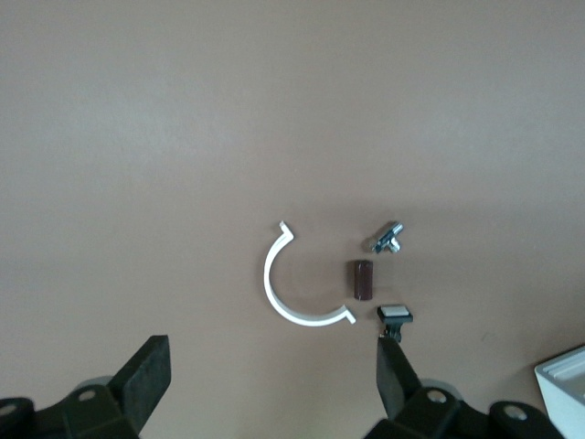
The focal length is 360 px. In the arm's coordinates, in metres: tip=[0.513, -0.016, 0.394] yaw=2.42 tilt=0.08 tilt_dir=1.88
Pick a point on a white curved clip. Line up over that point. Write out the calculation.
White curved clip: at (313, 321)
Going straight down, the gripper lands at: (271, 230)
Offset right in the picture ≈ 0.063 m
Offset up in the picture ≈ -0.149 m
Picture right, in the arm's axes = (cos(yaw), sin(yaw)) = (cos(2.42), sin(2.42)) = (-0.751, 0.661)
Picture up, in the arm's axes = (-sin(yaw), cos(yaw)) = (-0.661, -0.751)
Move = offset right · picture right + offset up · picture up = 0.063 · (-0.751, 0.661) + (-0.149) · (-0.661, -0.751) = (0.051, 0.154) m
New position = tip + move = (0.513, -0.016) + (0.051, 0.154) = (0.564, 0.138) m
Length of the move = √(0.051² + 0.154²) = 0.162 m
Lined up to begin with (within 0.02 m)? 0.162 ≥ 0.02, so no
